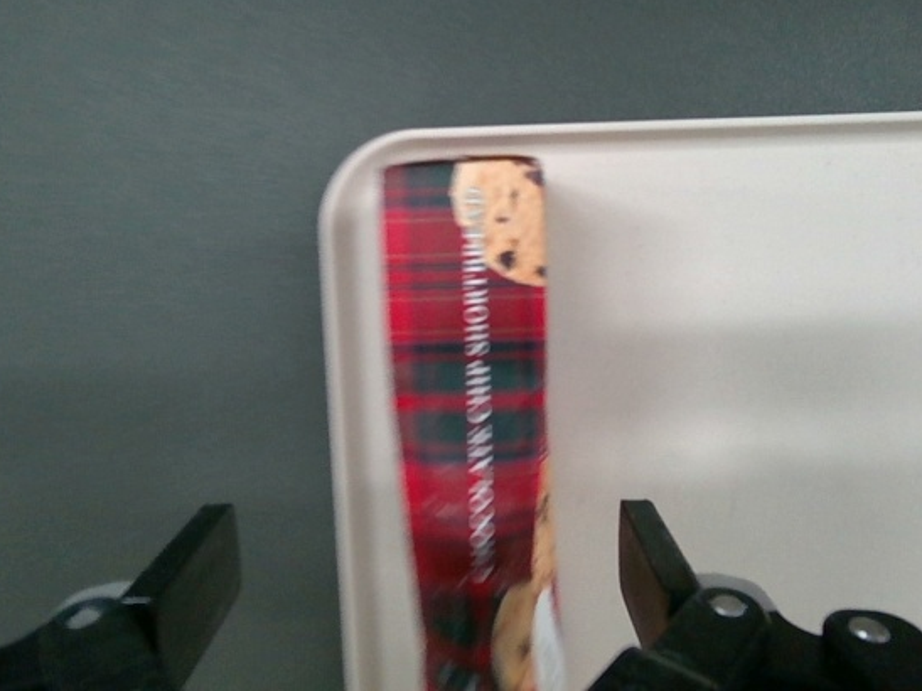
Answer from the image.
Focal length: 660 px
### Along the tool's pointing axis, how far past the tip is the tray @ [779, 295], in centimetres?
8.0 centimetres

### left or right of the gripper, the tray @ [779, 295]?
right

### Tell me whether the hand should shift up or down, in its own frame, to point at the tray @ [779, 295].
up

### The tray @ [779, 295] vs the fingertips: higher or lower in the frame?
higher

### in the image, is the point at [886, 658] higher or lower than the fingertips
lower

